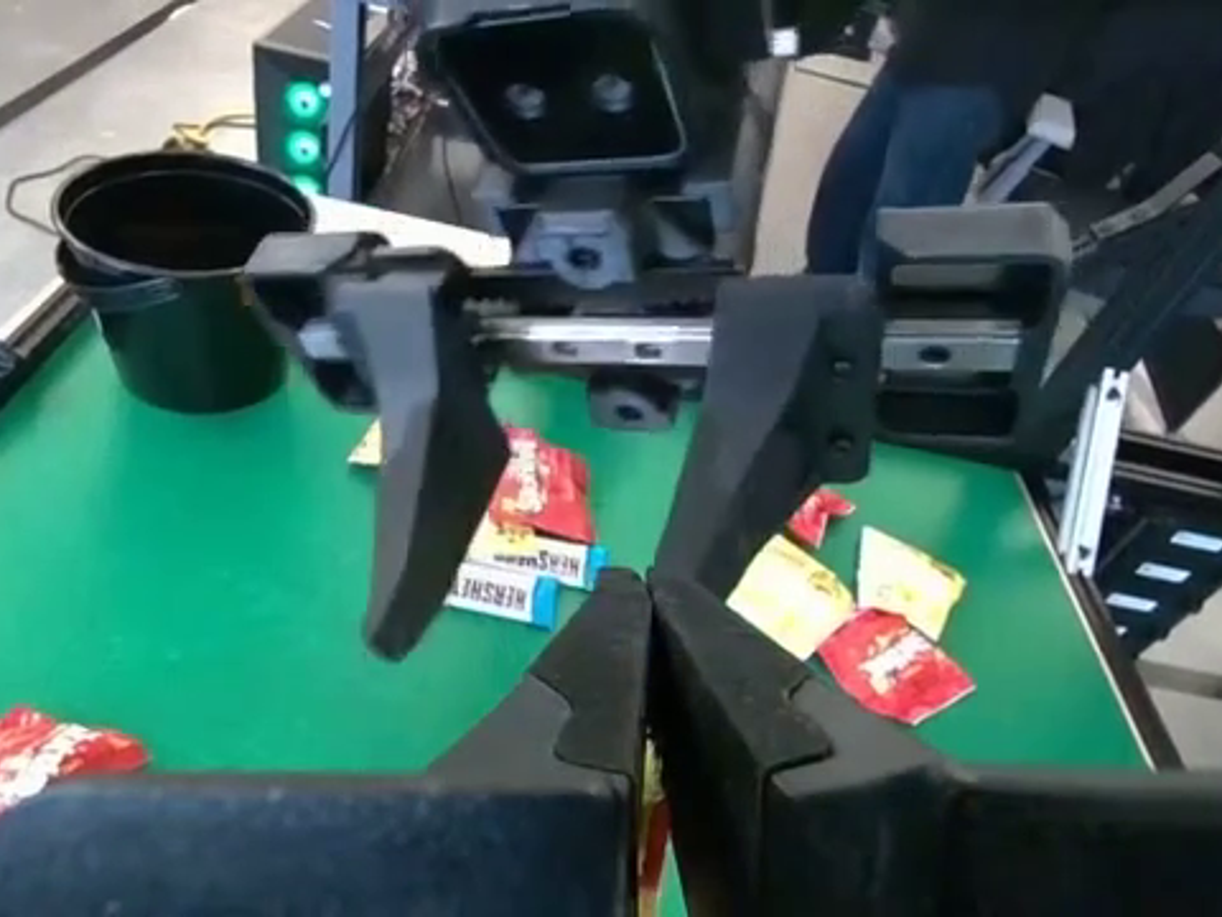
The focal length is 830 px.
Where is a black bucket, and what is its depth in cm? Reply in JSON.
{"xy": [166, 215], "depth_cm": 54.6}
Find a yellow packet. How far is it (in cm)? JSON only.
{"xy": [912, 587], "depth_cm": 53.5}
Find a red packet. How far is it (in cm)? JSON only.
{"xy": [902, 676], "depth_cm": 48.5}
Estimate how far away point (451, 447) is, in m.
0.18
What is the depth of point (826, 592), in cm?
52.2
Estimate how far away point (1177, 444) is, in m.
0.72
